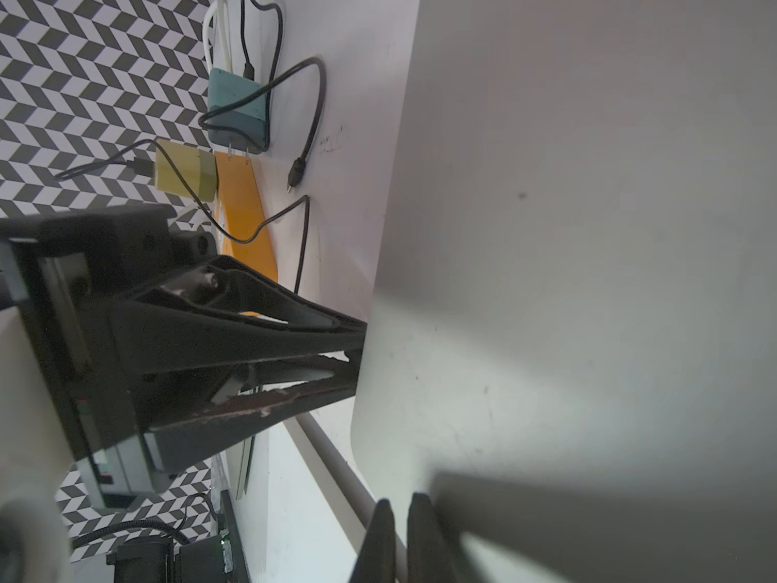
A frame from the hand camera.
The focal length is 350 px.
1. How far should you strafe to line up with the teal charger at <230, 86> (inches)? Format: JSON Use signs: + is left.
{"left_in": 4.6}
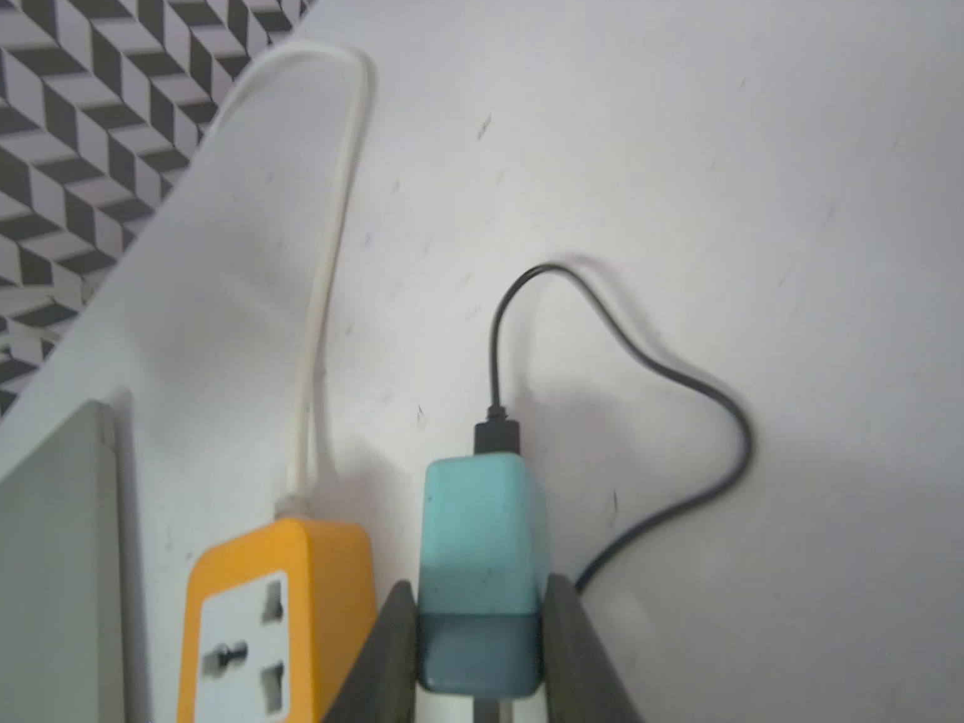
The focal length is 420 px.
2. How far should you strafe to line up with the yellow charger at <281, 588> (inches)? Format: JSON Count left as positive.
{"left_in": 2.1}
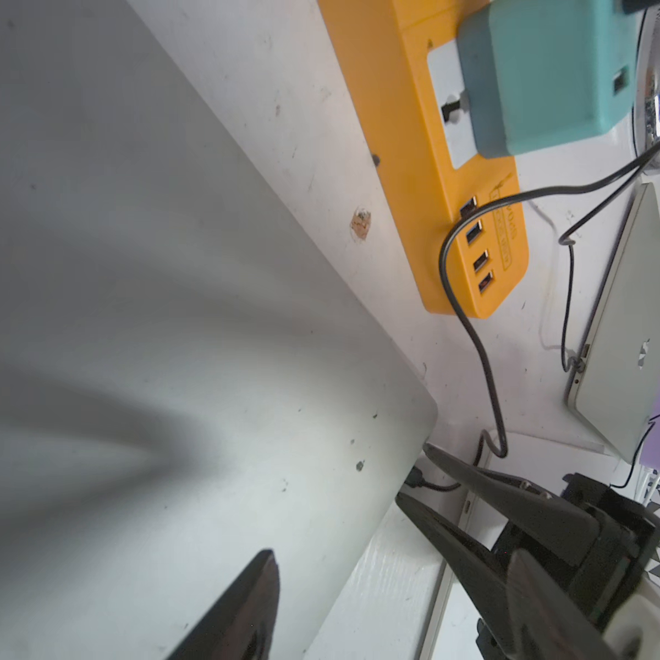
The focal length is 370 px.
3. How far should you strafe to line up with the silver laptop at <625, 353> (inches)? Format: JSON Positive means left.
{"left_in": -10.5}
